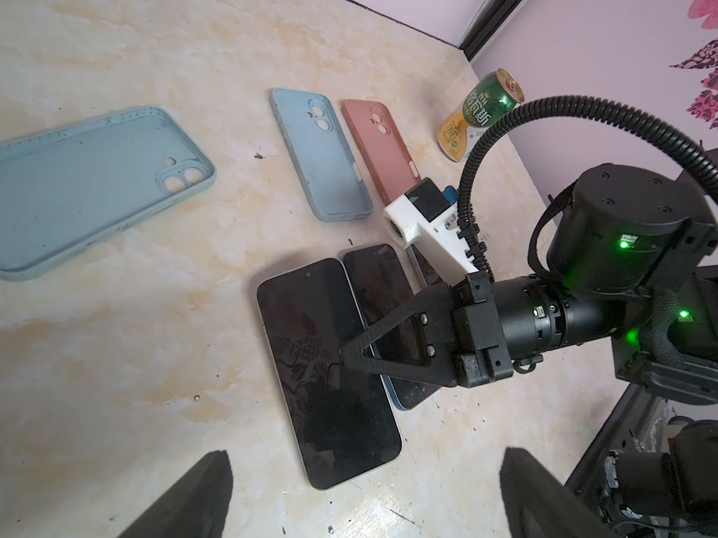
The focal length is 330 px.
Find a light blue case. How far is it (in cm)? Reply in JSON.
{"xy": [325, 163], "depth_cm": 35.7}
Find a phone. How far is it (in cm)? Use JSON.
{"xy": [338, 399], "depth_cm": 25.9}
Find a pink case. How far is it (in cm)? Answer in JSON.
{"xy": [371, 124], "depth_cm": 42.7}
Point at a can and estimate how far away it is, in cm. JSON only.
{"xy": [495, 95], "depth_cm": 43.2}
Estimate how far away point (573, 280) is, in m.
0.22
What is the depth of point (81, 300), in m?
0.20
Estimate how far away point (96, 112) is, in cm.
24.7
